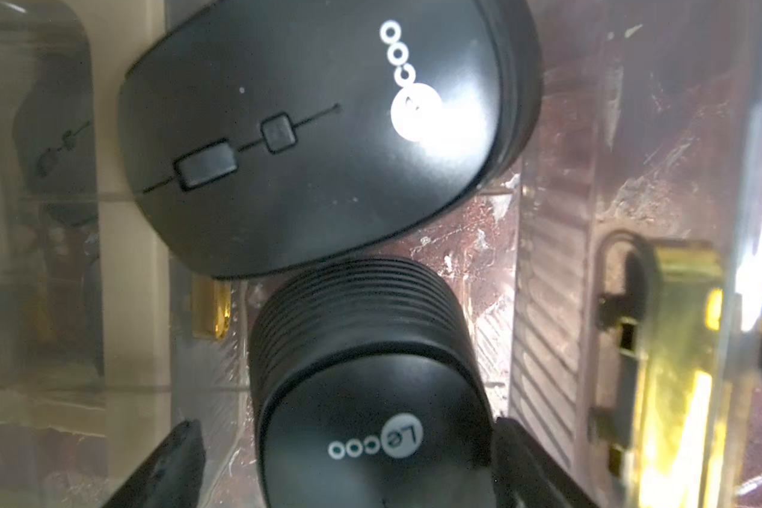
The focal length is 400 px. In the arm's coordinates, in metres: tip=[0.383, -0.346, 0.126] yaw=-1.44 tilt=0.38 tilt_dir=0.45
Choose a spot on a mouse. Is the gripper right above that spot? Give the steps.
Mouse: pixel (371, 409)
Where the gripper would land: (344, 436)
Error right in the picture ≈ 0.007 m
Error up in the picture ≈ 0.009 m
Picture right, in the arm's axes = (cos(yaw), sin(yaw)) = (cos(-1.44), sin(-1.44)) = (0.130, -0.991)
Picture up, in the arm's axes = (-sin(yaw), cos(yaw)) = (0.991, 0.130)
Move = error right * picture right + error up * picture up = 0.007 * (0.130, -0.991) + 0.009 * (0.991, 0.130) = (0.010, -0.006) m
Target = tip + move = (0.383, -0.346) + (0.010, -0.006) = (0.393, -0.352) m
Length of the move = sqrt(0.010^2 + (-0.006)^2) = 0.012 m
Lined up (within 0.02 m)? 0.012 < 0.02, so yes
